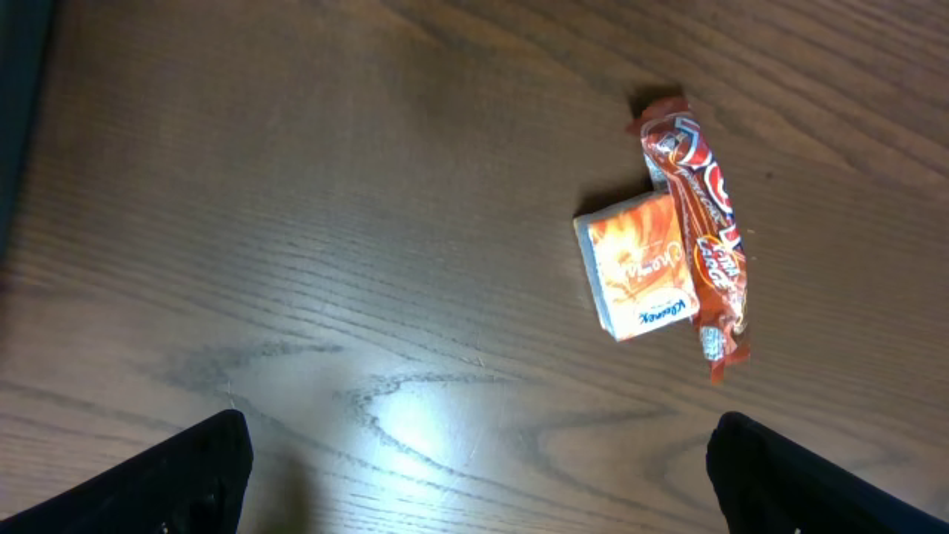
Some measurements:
The orange box at (627, 235) lies roughly 19.0 centimetres from the fingertips.
